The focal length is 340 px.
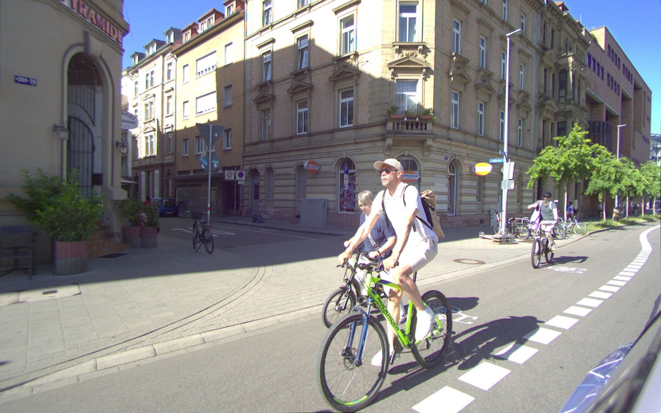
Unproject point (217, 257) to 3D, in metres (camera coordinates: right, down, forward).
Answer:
(-2.83, 1.38, 8.95)

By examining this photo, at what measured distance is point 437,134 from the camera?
1677 cm

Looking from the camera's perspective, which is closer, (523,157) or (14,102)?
(14,102)

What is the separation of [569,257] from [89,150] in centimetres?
1398

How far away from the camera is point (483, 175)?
2112 centimetres

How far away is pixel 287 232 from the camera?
16419 mm

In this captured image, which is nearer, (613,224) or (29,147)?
(29,147)

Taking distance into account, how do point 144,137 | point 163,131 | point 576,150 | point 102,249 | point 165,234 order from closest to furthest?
1. point 102,249
2. point 165,234
3. point 576,150
4. point 163,131
5. point 144,137

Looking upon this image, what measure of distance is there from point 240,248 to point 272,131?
43.7 feet

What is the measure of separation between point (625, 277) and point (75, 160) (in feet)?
44.8

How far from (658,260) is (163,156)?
3563cm

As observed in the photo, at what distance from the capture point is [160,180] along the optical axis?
33.8 m

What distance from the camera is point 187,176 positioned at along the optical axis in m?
27.8

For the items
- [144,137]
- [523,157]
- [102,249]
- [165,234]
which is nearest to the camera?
[102,249]

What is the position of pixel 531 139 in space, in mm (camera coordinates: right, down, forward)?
(15121, -4439, 25201)

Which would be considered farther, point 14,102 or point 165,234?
point 165,234

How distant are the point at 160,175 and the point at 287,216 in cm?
1869

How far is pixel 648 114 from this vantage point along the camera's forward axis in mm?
57373

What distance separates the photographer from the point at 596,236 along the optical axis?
17.0 meters

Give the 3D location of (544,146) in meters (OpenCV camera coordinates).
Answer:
(16.63, -4.11, 26.04)

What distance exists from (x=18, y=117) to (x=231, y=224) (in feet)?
44.7

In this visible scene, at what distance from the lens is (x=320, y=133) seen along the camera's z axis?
790 inches

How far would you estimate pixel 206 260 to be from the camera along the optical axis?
8392 millimetres
